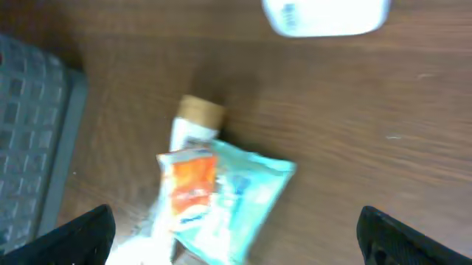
### Gust hitting the grey basket at (43, 89) on its outward-facing side: would it move left or right in the photo?
right

### Suppose a robot must pull the grey basket at (43, 89), not push it, so it lines up with the image centre. Which side of the grey basket at (43, 89) should the gripper hold, left or right?
right

